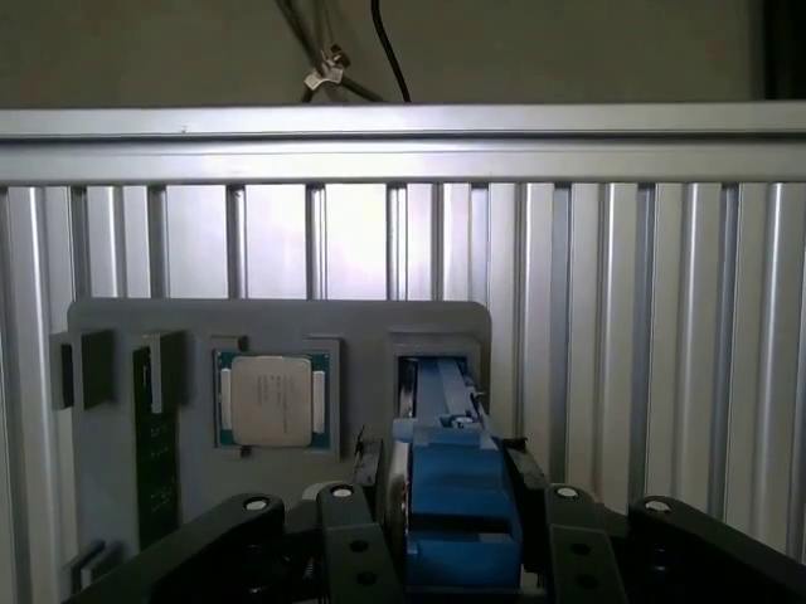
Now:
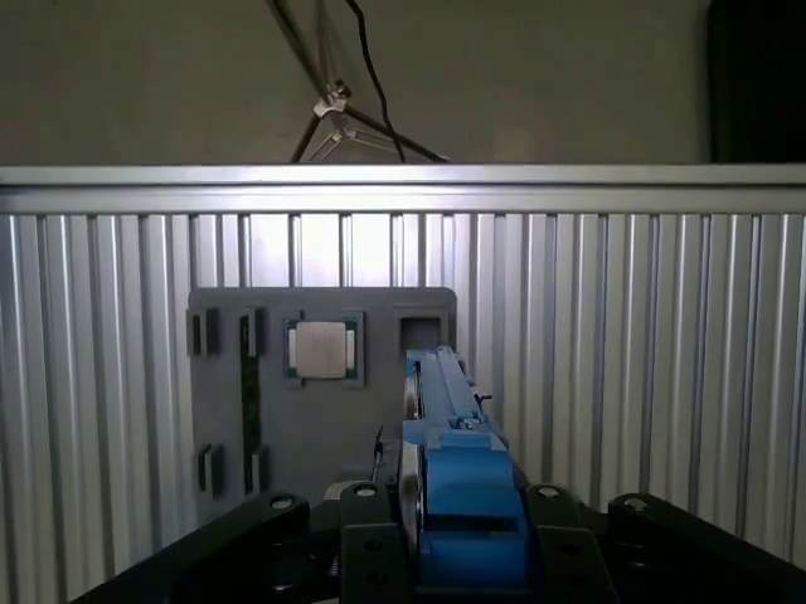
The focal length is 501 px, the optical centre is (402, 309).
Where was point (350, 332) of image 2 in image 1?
[319, 374]
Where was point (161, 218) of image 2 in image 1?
[30, 192]
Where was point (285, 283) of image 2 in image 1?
[222, 293]
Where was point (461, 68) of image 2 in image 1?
[479, 45]
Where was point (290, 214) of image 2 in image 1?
[229, 186]
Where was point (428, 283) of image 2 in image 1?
[448, 296]
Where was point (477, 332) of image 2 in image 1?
[524, 373]
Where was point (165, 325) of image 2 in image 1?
[37, 357]
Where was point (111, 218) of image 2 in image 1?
out of view
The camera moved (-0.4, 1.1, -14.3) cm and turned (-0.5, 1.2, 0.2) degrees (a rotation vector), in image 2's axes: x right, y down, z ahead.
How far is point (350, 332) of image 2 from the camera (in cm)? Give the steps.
In image 1: (319, 374)
Lens distortion: small
Without the rotation = (319, 374) rotated by (0.5, -1.2, -0.2) degrees = (308, 370)
Shift in x = 308 - 350 = -42 px
Pixels from centre = 308 - 402 = -94 px
Depth = (focal length · move right - pixels from centre · move ahead) / shift = (501 · (-0.4) - (-94) · (-14.3)) / (-42) = (-200.4 - 1344.2) / (-42) = -1544.6 / (-42) = 36.8 cm
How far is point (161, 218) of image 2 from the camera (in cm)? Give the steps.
In image 1: (30, 192)
Lens distortion: small
Without the rotation = (30, 192) rotated by (0.5, -1.2, -0.2) degrees = (12, 187)
Shift in x = 12 - 161 = -149 px
Pixels from centre = 12 - 402 = -390 px
Depth = (focal length · move right - pixels from centre · move ahead) / shift = (501 · (-0.4) - (-390) · (-14.3)) / (-149) = (-200.4 - 5577) / (-149) = -5777.4 / (-149) = 38.8 cm
